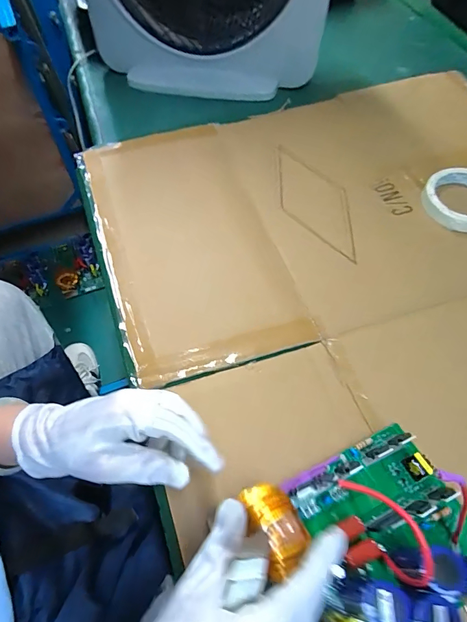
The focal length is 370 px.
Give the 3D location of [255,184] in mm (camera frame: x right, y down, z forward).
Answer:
(27, -169, 563)

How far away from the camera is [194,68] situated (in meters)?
0.68

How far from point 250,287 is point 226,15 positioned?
0.45 meters

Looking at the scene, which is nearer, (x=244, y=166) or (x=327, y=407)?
(x=327, y=407)

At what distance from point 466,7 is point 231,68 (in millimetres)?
435

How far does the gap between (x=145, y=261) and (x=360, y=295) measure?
0.844 ft

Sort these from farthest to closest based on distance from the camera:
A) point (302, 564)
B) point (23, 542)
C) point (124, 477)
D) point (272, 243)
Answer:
point (272, 243) > point (23, 542) > point (124, 477) > point (302, 564)

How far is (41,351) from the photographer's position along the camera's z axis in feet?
1.74

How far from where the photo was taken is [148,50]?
673 mm

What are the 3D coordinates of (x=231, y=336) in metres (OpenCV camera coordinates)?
(-0.004, 0.032, 0.411)

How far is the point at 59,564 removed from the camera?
1.097 ft

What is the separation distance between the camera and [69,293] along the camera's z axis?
1.05 m

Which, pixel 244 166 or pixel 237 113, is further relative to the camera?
pixel 237 113

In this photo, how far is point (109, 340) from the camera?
3.274 feet

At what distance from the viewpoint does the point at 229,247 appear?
49.6cm

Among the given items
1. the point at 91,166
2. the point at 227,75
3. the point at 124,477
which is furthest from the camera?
the point at 227,75

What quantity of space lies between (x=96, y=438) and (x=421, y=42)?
2.876 ft

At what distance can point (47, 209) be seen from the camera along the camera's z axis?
0.98 meters

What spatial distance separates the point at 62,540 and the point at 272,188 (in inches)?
20.43

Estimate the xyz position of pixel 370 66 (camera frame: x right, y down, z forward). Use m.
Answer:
(0.231, -0.414, 0.757)

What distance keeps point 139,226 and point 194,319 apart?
16.4cm

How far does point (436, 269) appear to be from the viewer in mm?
464

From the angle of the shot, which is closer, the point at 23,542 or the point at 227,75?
the point at 23,542
